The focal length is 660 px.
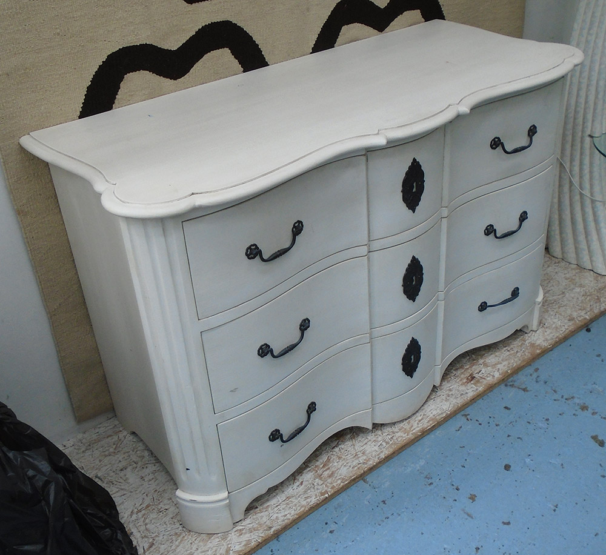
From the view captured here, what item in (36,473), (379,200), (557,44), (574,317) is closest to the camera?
(36,473)

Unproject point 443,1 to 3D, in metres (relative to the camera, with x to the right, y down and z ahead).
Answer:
(0.40, -0.78, 1.87)

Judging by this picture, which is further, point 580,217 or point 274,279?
point 580,217

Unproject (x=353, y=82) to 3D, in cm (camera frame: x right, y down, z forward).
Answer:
(11, -44, 148)

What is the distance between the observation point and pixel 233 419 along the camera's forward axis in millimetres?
1321

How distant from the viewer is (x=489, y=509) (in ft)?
4.84

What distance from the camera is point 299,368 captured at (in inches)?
54.9

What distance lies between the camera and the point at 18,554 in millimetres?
1091

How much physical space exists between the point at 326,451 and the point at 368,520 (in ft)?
0.69

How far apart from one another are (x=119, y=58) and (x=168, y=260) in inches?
22.0

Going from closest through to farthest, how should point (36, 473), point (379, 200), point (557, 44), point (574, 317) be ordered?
point (36, 473), point (379, 200), point (557, 44), point (574, 317)

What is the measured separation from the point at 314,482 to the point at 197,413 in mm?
422

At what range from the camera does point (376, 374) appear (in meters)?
1.58

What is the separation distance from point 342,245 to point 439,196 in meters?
0.27

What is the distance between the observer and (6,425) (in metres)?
1.23

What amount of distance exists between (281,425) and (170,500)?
36cm

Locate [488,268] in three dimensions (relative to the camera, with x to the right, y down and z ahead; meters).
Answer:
(0.47, -0.02, 1.70)

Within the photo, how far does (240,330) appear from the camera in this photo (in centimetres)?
124

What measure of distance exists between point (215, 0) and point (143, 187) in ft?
2.04

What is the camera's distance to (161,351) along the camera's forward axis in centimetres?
121

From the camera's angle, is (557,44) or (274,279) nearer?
(274,279)

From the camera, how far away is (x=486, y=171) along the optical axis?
1530 millimetres

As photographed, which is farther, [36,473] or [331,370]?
[331,370]
